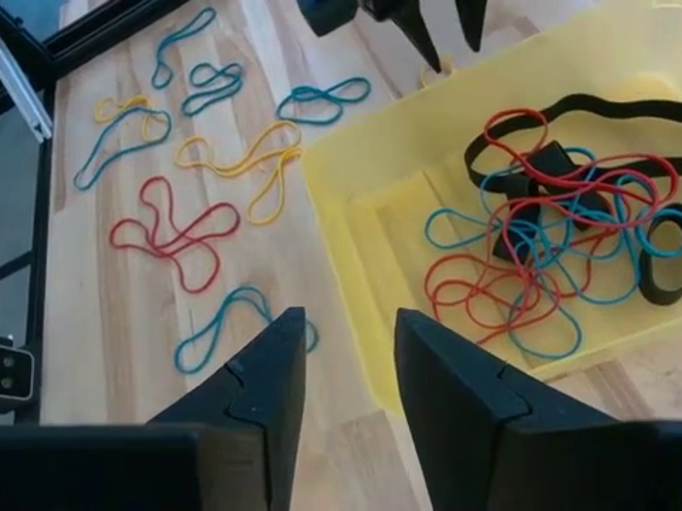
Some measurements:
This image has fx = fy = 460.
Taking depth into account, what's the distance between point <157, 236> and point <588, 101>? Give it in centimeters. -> ~35.6 cm.
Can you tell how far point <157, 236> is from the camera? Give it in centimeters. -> ~40.8 cm.
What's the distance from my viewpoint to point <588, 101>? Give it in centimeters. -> ~31.9 cm.
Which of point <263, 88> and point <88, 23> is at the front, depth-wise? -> Point <263, 88>.
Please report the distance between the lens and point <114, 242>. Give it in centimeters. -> ~42.3 cm.
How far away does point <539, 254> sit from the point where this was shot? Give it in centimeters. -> ~28.3 cm.
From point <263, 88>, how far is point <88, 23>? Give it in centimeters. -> ~32.7 cm.
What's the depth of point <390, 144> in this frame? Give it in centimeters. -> ~32.1 cm.
